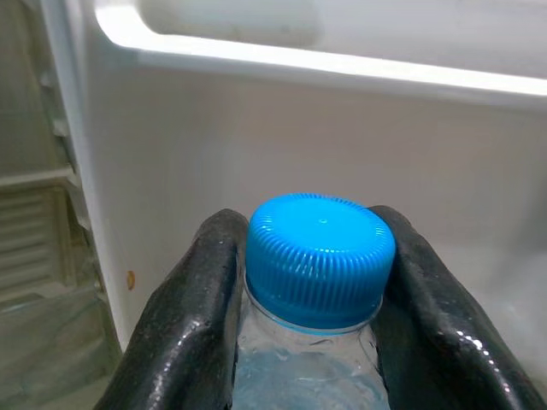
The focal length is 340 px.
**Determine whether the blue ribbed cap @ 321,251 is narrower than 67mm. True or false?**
True

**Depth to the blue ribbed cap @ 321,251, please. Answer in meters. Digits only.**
0.06

